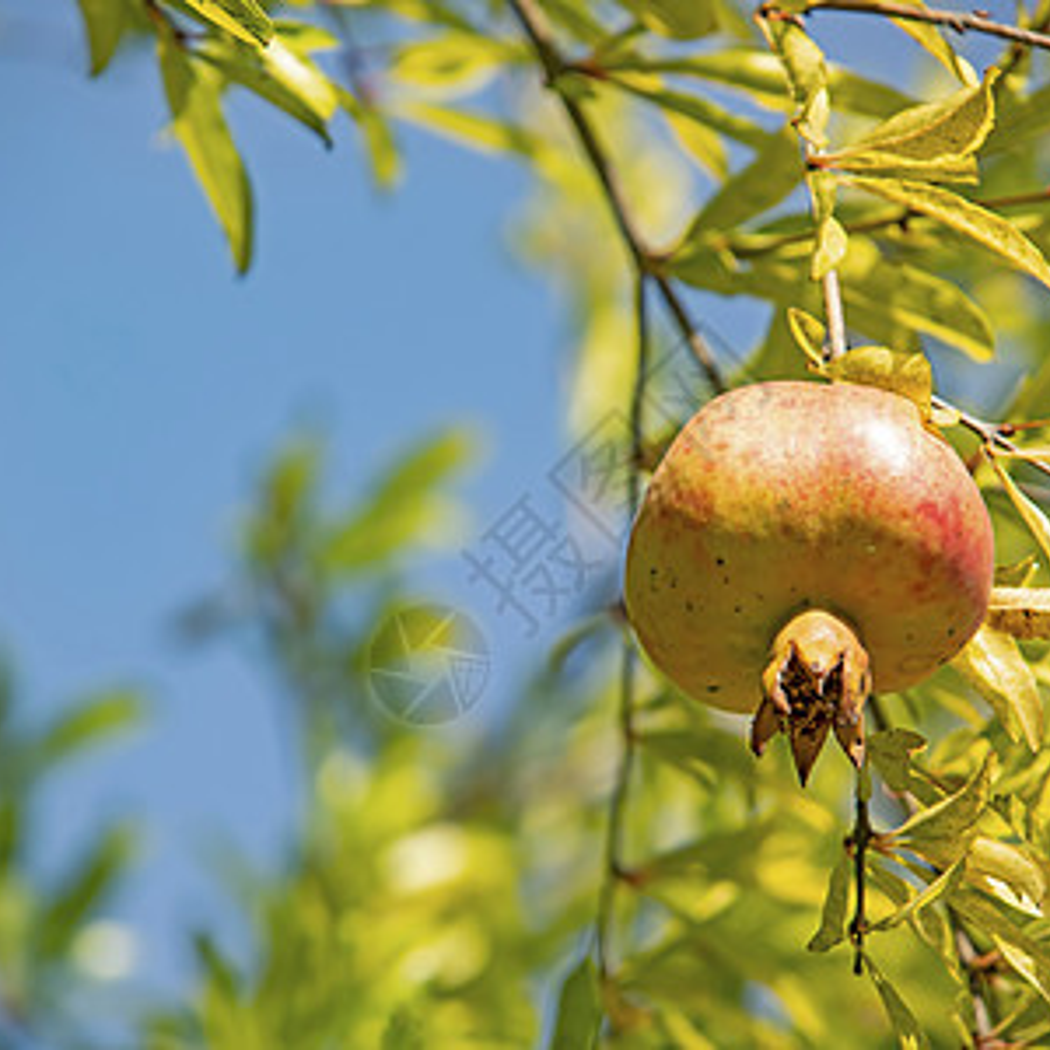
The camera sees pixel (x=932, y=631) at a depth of 53.1cm.
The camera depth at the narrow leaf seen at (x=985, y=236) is 55.5cm.
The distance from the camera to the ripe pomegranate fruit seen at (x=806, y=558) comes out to 52.0cm.
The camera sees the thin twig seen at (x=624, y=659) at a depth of 70.3cm.
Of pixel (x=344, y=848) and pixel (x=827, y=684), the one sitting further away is pixel (x=344, y=848).
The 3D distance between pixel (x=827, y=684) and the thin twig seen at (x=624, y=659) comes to 19.2cm.
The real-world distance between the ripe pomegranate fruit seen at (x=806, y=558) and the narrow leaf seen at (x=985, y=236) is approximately 9.1cm.
